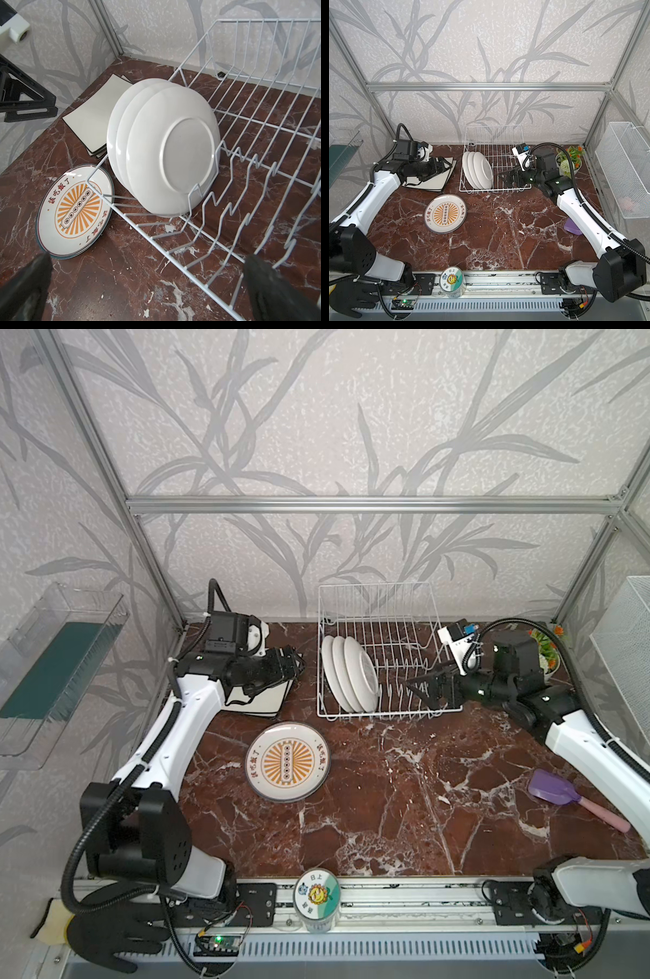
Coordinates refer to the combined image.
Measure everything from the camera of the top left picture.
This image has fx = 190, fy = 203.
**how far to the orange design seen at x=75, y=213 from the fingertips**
38.4 cm.

